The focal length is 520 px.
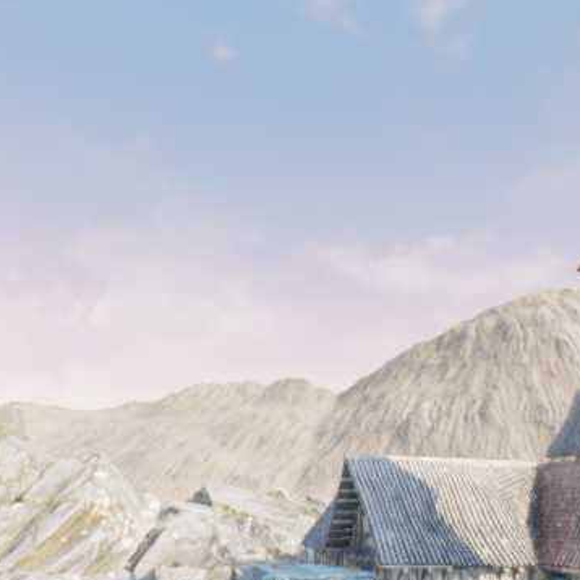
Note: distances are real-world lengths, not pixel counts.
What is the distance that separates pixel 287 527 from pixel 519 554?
2339 cm

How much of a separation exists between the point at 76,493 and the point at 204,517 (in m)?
7.21

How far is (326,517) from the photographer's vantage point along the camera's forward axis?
967 inches

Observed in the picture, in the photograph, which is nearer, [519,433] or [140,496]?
[140,496]

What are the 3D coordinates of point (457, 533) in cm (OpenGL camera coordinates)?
(529, -745, -1712)

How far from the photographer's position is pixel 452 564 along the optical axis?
1600 centimetres

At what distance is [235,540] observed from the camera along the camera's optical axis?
3078 centimetres

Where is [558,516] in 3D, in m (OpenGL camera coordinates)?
(8.73, -7.15, -17.56)

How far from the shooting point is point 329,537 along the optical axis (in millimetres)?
19782

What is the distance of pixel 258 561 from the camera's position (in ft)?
72.5

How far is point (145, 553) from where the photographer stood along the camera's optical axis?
27.6 m

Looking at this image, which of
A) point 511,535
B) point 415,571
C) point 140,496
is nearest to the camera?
point 415,571

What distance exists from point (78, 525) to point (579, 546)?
22321mm

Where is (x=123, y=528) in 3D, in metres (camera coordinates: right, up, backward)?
(-8.21, -11.64, -27.86)

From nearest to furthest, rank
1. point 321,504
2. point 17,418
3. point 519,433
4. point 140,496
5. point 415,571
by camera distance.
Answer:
point 415,571, point 140,496, point 17,418, point 321,504, point 519,433

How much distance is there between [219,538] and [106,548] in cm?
608

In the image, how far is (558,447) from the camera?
2367cm

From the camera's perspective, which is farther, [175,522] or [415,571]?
[175,522]

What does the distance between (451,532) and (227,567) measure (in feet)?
50.8

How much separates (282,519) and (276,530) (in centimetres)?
680

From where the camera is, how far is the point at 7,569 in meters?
24.2

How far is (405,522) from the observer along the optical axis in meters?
17.0

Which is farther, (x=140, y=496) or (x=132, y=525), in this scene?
(x=140, y=496)
